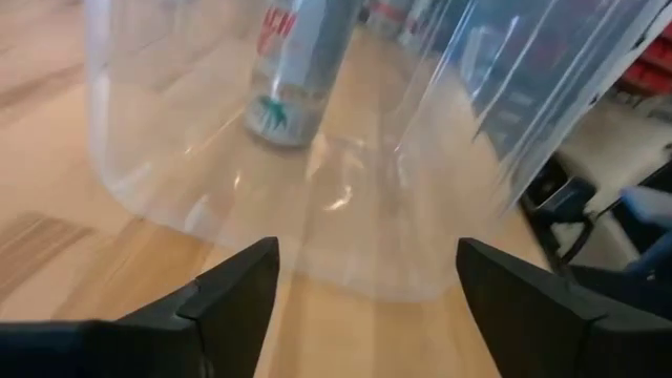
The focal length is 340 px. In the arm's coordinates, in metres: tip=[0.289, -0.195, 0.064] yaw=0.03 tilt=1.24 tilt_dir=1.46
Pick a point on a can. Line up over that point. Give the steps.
Can: pixel (307, 27)
Where the gripper would land: (300, 346)
Error right in the picture ≈ -0.038 m (measured in the arm's xy plane; from this camera angle, the point appears right of the landing spot)
Error up in the picture ≈ 0.153 m
Picture right, in the arm's axes = (cos(yaw), sin(yaw)) = (cos(0.03), sin(0.03)) = (1.000, 0.030)
Picture up, in the arm's axes = (-sin(yaw), cos(yaw)) = (-0.030, 1.000)
Move = error right · picture right + error up · picture up = -0.038 · (1.000, 0.030) + 0.153 · (-0.030, 1.000) = (-0.043, 0.152) m
Goal = tip + move = (0.289, -0.195) + (-0.043, 0.152) = (0.246, -0.043) m
Length of the move = √((-0.043)² + 0.152²) = 0.158 m
Lined up already (within 0.02 m)? 0.158 ≥ 0.02, so no
